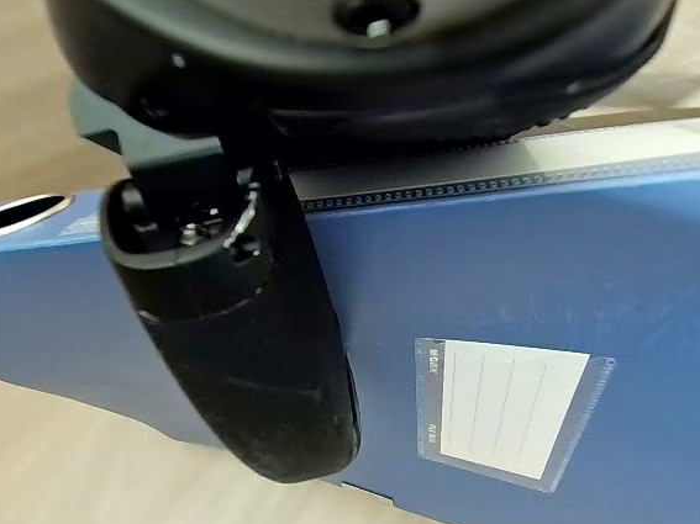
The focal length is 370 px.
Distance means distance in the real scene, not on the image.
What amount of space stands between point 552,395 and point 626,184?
2.82 inches

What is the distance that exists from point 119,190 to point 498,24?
0.199 ft

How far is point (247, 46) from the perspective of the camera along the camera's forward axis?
0.143 feet

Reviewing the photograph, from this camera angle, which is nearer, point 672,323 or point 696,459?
point 672,323

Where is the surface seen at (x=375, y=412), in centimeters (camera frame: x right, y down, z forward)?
(0.9, 5.2, 12.9)

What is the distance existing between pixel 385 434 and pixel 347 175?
10.5 centimetres

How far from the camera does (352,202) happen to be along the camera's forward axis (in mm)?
74

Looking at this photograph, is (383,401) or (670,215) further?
(383,401)

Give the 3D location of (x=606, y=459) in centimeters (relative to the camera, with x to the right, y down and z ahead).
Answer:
(8.8, 6.8, 12.8)

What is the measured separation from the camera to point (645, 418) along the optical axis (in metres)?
0.110

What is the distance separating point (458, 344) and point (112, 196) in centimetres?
8.5

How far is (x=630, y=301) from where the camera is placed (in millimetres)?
82

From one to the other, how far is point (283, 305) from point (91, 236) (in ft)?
0.225

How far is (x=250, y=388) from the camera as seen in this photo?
0.222 feet

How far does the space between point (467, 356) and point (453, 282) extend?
0.030m

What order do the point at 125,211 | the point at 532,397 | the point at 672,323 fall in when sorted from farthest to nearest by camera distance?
the point at 532,397 → the point at 672,323 → the point at 125,211

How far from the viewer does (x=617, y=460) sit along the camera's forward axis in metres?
0.127

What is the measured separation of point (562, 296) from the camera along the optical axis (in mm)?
84

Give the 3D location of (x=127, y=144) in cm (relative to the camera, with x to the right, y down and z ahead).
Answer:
(-3.3, -1.7, 5.5)

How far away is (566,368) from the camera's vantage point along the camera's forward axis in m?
0.101

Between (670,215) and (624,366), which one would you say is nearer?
(670,215)

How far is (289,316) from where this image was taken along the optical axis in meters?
0.063

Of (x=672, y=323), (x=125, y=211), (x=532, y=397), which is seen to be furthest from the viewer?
(x=532, y=397)
